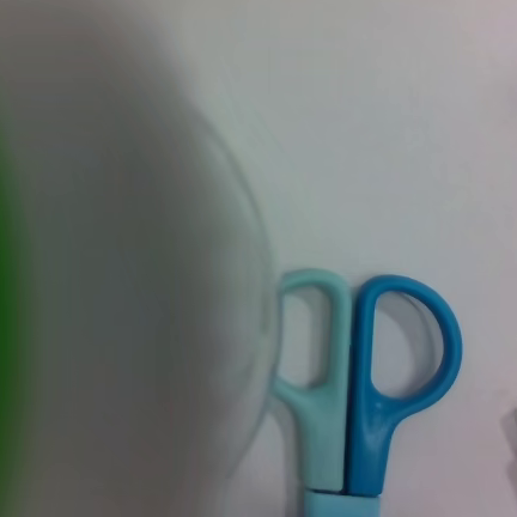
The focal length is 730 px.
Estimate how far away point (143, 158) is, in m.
0.19
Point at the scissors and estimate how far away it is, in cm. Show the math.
Pixel: (346, 420)
Edge pixels: (274, 390), (437, 400)
Size in pixels = √((437 - 274)² + (400 - 390)²) = 163 px
Actual size ≈ 4.2 cm
Distance = focal length · actual size / size in pixels = 730 · 4.2 / 163 = 18.8 cm
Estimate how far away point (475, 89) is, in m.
0.20
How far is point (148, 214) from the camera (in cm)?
19.1
